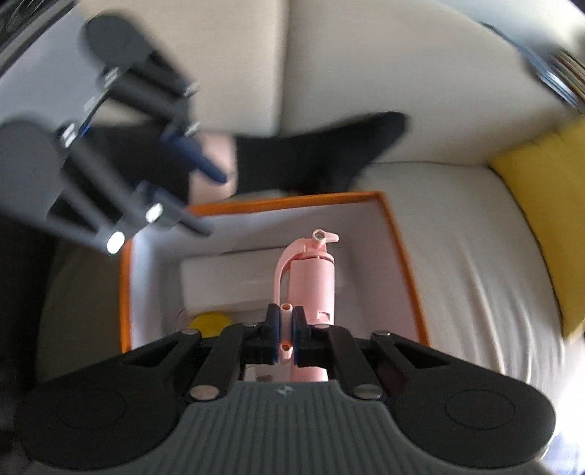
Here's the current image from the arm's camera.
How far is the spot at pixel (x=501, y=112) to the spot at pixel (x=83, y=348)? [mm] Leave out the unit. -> 788
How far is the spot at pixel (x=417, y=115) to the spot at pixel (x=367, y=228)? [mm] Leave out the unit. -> 279
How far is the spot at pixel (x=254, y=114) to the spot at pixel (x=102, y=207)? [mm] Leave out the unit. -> 283
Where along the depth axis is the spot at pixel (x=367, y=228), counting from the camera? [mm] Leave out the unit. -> 243
